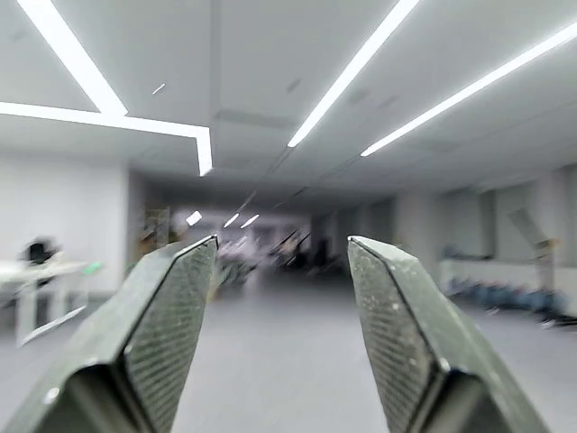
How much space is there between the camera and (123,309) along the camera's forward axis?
0.057 metres

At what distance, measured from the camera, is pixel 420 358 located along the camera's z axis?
51 millimetres

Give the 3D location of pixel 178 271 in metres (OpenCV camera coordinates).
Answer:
(-0.029, 0.010, 0.071)

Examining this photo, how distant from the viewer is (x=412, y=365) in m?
0.054

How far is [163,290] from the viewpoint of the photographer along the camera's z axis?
6.4 centimetres

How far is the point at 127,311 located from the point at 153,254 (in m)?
0.021

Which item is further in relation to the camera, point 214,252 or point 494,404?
point 214,252

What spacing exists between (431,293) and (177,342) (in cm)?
6.1

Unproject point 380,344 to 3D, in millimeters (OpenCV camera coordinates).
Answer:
(23, 29, 70)

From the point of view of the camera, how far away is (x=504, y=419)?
0.040 metres

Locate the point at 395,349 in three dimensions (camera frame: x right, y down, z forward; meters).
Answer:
(0.024, 0.027, 0.062)

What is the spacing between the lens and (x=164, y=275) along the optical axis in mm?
66

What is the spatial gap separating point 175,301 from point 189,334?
0.041ft

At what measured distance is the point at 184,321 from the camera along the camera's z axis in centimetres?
7.1

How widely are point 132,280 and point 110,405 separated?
2.6 cm

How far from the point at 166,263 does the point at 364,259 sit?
0.055 metres

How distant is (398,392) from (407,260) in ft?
0.101

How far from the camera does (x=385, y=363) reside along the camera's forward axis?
6.7cm

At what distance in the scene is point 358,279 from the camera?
3.43 inches
